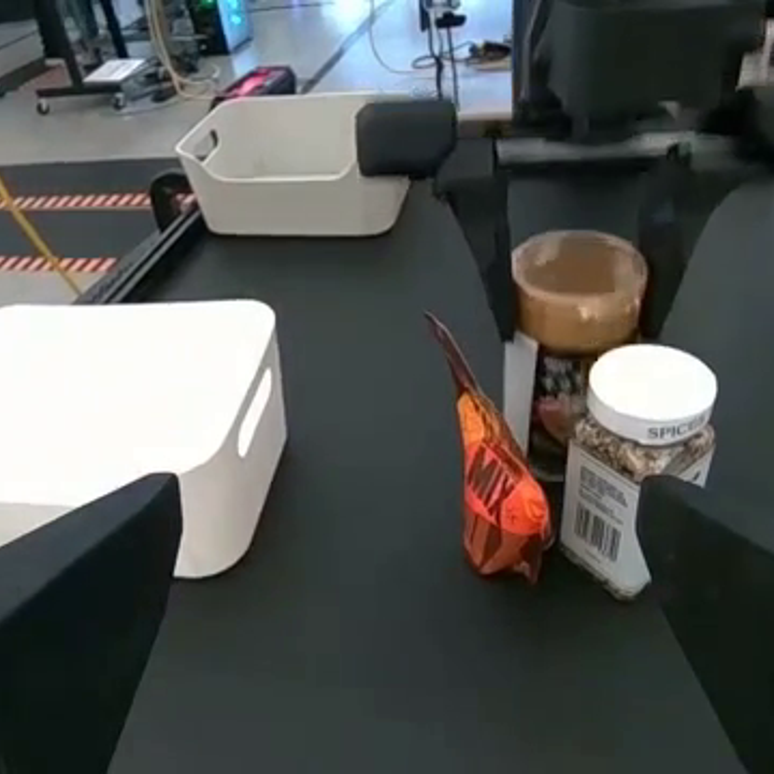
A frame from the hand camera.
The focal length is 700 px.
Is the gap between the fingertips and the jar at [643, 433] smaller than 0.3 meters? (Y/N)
Y

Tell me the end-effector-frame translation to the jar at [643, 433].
0.096 meters to the right, then 0.043 meters down, then 0.133 meters forward

